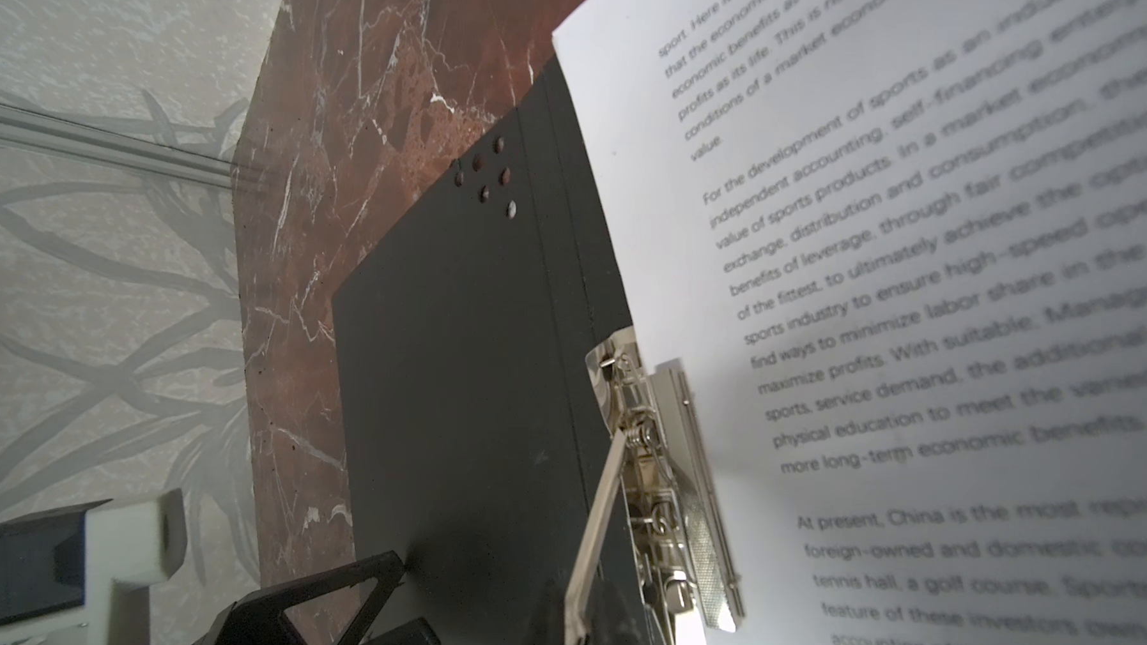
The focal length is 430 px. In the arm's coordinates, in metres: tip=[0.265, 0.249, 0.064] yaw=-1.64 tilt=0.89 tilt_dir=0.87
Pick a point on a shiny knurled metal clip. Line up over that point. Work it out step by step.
Shiny knurled metal clip: at (655, 456)
Where the gripper would land: (679, 538)
Gap right in the picture ~ -0.007 m
Gap up in the picture ~ 0.022 m
Picture right, in the arm's axes = (cos(yaw), sin(yaw)) = (cos(-1.64), sin(-1.64)) = (-0.069, -0.998)
Picture up, in the arm's axes = (-sin(yaw), cos(yaw)) = (0.998, -0.069)
Move = gap right * picture right + gap up * picture up = -0.007 * (-0.069, -0.998) + 0.022 * (0.998, -0.069) = (0.022, 0.005) m
Target = tip + move = (0.265, 0.249) + (0.022, 0.005) = (0.287, 0.254) m
Length of the move = sqrt(0.022**2 + 0.005**2) = 0.023 m
Lined up already (within 0.02 m)? 0.023 >= 0.02, so no
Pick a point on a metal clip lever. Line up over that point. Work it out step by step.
Metal clip lever: at (617, 465)
Where the gripper would land: (679, 538)
Gap right in the picture ~ -0.012 m
Gap up in the picture ~ 0.020 m
Picture right, in the arm's axes = (cos(yaw), sin(yaw)) = (cos(-1.64), sin(-1.64)) = (-0.069, -0.998)
Picture up, in the arm's axes = (-sin(yaw), cos(yaw)) = (0.998, -0.069)
Move = gap right * picture right + gap up * picture up = -0.012 * (-0.069, -0.998) + 0.020 * (0.998, -0.069) = (0.021, 0.011) m
Target = tip + move = (0.265, 0.249) + (0.021, 0.011) = (0.286, 0.260) m
Length of the move = sqrt(0.021**2 + 0.011**2) = 0.024 m
Lined up already (within 0.02 m)? 0.024 >= 0.02, so no
